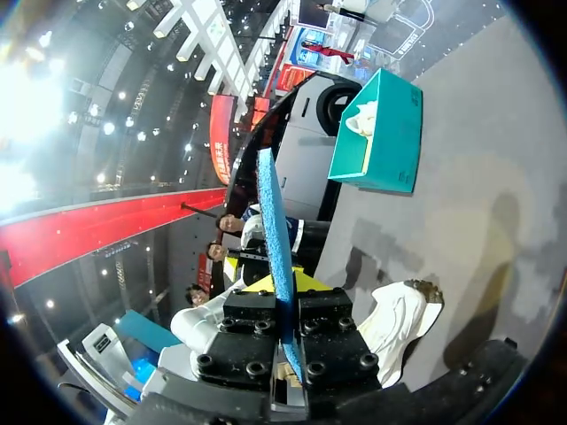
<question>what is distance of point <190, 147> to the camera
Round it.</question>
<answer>5.9 metres</answer>
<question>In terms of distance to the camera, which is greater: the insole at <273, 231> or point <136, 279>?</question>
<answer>point <136, 279></answer>
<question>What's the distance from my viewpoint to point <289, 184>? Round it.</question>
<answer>2.7 metres</answer>
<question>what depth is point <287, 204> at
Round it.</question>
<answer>2.7 metres</answer>
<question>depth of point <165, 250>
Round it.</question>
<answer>5.9 metres</answer>
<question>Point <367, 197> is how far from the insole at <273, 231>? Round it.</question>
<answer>0.6 metres</answer>
